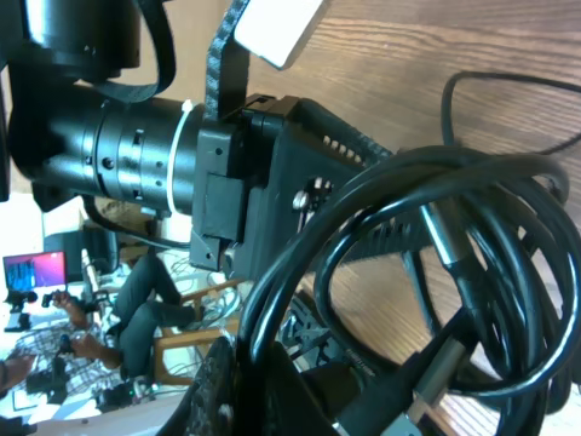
> Let me know the depth of point (148, 167).
The camera is 172 mm from point (148, 167).
> hey which is further back, point (147, 102) or point (160, 293)
Point (160, 293) is farther.
> Which has the larger distance to the camera, point (312, 41) or point (15, 32)?
Looks like point (312, 41).
> How far away does point (63, 253) sit from the point where this was shot?
2622 mm from the camera.
> If I'm looking through this camera, how far away is point (331, 167)?
That's 147 mm.
